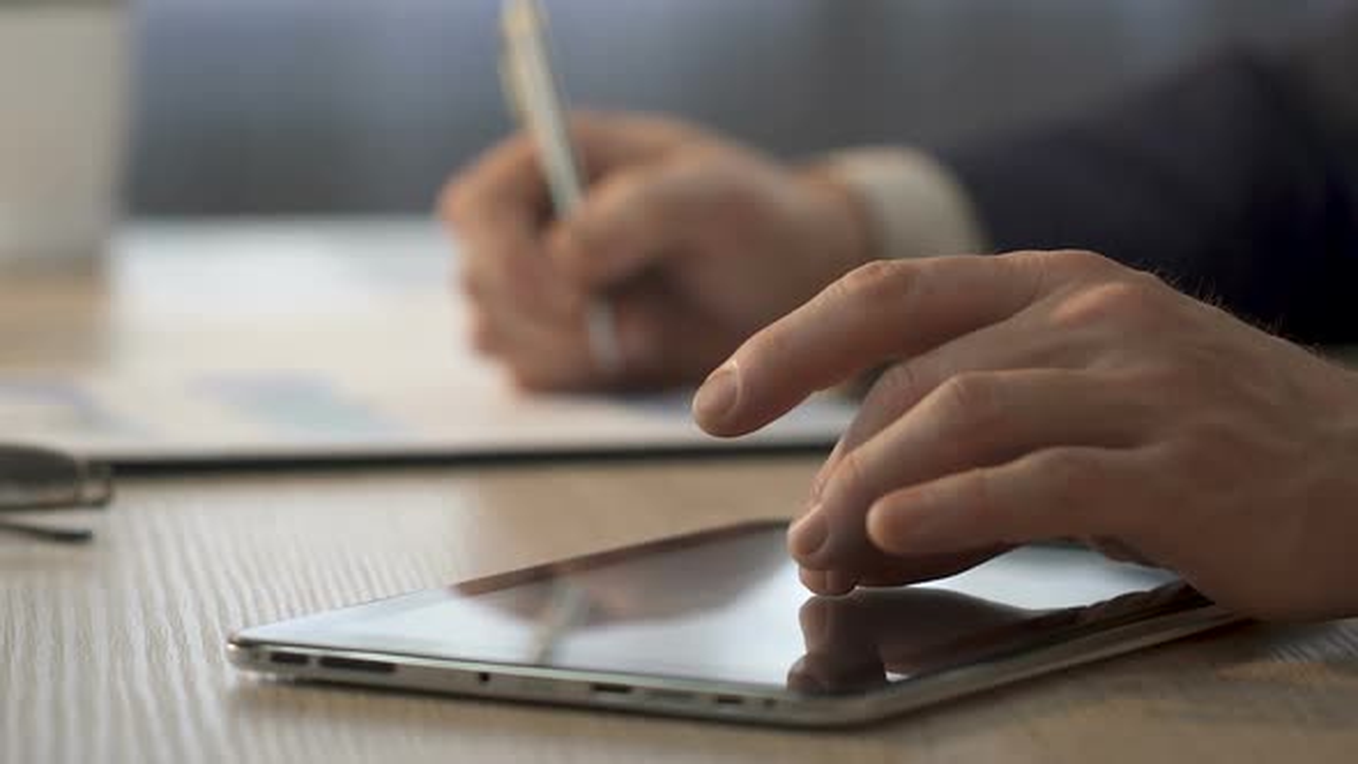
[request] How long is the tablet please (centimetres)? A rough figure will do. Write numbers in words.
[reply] twenty-four centimetres
